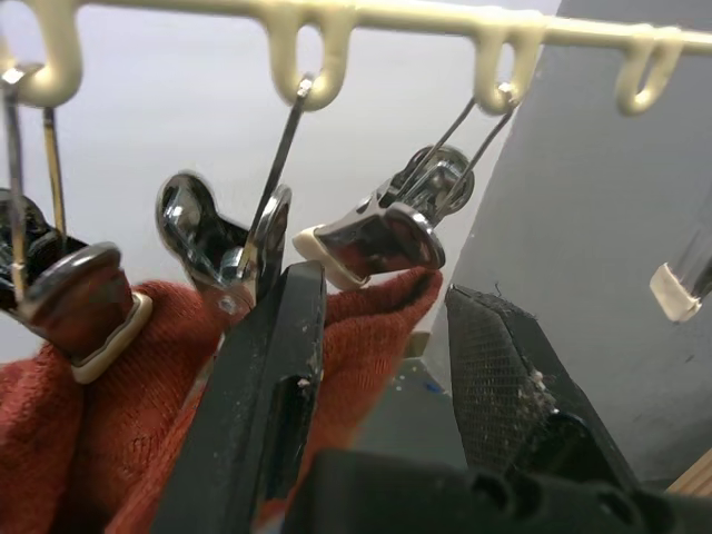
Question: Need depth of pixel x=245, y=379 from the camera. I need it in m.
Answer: 0.063 metres

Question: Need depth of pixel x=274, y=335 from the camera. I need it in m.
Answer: 0.071 metres

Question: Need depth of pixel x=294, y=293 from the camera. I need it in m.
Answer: 0.082 metres

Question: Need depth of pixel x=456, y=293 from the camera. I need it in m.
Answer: 0.098 metres

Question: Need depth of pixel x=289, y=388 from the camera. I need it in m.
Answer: 0.065 metres

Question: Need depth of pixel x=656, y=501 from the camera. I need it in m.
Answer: 0.051 metres

